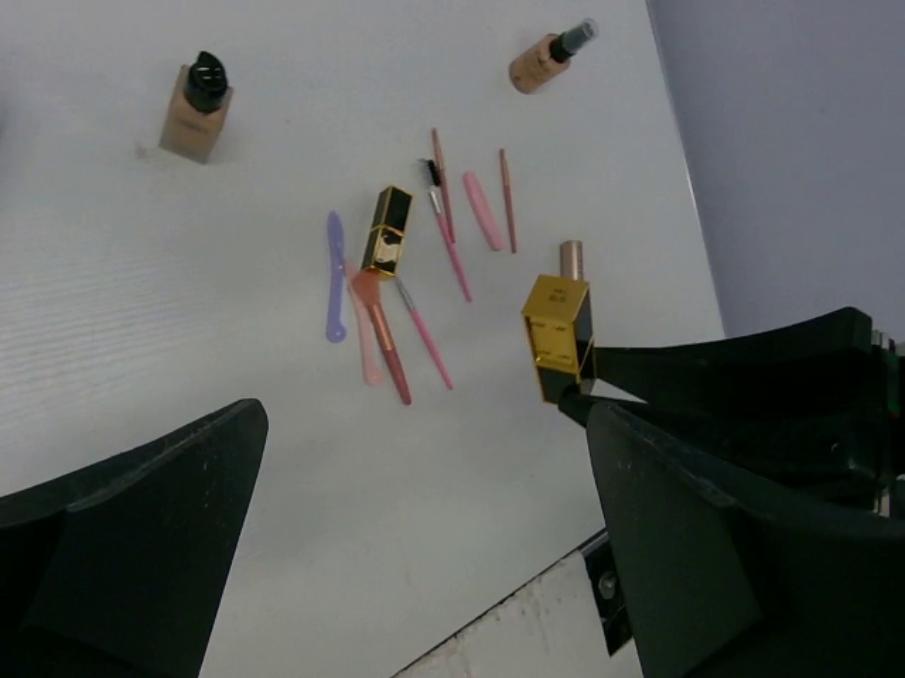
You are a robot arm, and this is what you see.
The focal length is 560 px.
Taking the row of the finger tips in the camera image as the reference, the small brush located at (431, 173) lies above it.
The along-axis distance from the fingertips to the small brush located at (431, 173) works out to 35.1 cm.
